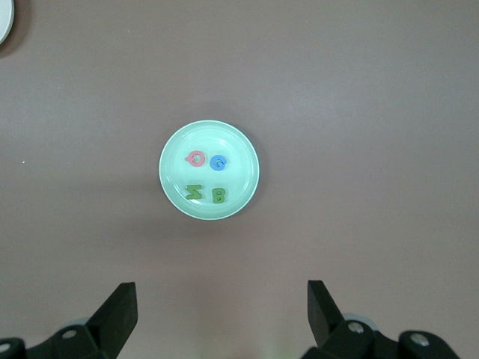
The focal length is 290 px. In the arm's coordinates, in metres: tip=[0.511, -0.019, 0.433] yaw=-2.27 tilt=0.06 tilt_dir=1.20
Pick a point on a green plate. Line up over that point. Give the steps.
Green plate: at (208, 160)
Going straight down, the gripper lands at: (246, 181)
Offset right in the image ≈ -0.078 m
Offset up in the image ≈ 0.043 m
Image right, in the arm's axes = (cos(yaw), sin(yaw)) = (cos(-2.27), sin(-2.27)) = (-0.644, -0.765)
Image up, in the arm's axes = (-sin(yaw), cos(yaw)) = (0.765, -0.644)
Move = offset right * image right + offset up * image up = -0.078 * (-0.644, -0.765) + 0.043 * (0.765, -0.644) = (0.083, 0.032) m
New position = tip + move = (0.511, -0.019) + (0.083, 0.032) = (0.594, 0.013) m
Distance to move = sqrt(0.083^2 + 0.032^2) = 0.089 m
Lined up already (within 0.02 m)? 0.089 >= 0.02, so no
